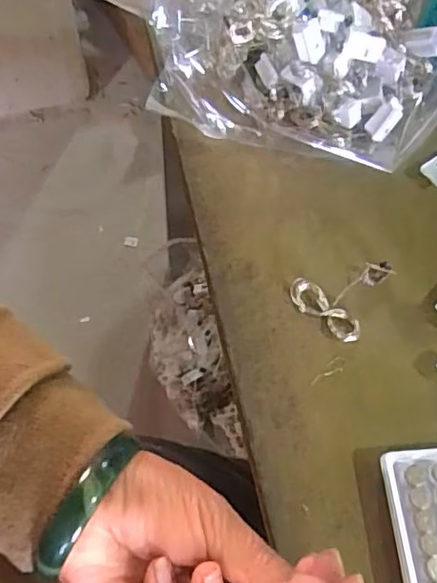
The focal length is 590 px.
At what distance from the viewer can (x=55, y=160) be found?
1.259 metres

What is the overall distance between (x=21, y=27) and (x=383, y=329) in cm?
99.4

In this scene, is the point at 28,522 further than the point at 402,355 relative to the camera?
No

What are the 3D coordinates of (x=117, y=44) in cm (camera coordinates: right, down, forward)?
(-24.4, -60.2, 141.4)

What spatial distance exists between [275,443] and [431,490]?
8.8cm

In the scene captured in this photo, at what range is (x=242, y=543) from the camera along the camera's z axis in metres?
0.257

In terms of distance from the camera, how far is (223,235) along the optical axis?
41.1cm

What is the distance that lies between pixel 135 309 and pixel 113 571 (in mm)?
890

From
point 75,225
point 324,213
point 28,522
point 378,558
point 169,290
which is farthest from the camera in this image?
point 75,225

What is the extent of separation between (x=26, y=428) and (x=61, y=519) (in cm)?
4.3

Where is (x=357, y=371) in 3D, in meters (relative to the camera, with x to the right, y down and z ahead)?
(0.087, 0.049, 0.373)

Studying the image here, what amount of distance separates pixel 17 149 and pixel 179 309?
635mm

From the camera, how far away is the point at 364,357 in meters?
0.378

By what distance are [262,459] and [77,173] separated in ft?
3.331

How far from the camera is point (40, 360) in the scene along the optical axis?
0.305 m

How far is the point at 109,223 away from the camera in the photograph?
3.954 feet

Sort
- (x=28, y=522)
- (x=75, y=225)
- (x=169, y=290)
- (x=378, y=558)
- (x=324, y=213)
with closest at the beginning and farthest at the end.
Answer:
1. (x=28, y=522)
2. (x=378, y=558)
3. (x=324, y=213)
4. (x=169, y=290)
5. (x=75, y=225)

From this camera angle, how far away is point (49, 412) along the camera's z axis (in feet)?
0.916

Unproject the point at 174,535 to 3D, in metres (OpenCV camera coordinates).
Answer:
(-0.018, 0.102, 0.257)

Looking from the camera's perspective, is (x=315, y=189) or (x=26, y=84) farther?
(x=26, y=84)

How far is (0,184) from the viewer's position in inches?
48.68

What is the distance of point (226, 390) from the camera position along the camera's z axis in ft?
2.772

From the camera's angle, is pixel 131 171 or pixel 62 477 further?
pixel 131 171
